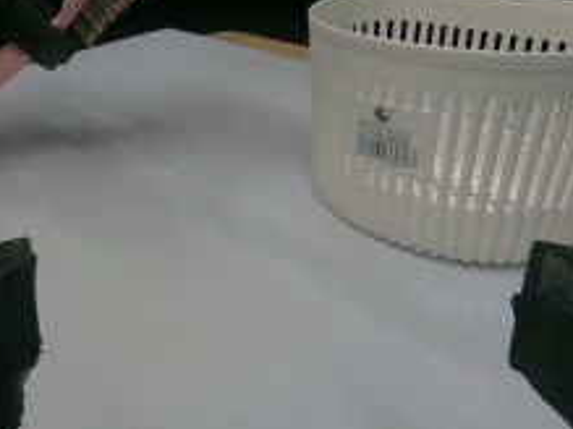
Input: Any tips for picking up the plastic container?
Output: Pinch its rim or side wall gently so the thin slatted plastic doesn't flex.
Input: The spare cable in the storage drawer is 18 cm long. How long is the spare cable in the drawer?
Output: 18 cm
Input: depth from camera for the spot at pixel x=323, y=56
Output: Close to 0.28 m.
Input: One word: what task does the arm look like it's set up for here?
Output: Manipulation
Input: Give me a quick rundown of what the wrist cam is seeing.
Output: An off-white slatted plastic basket with a barcode sticker sits on a pale tabletop at the upper right. Dark gripper fingers show at the left and right edges, and something dark and pinkish is partly in view at the top left. The middle of the table is clear.
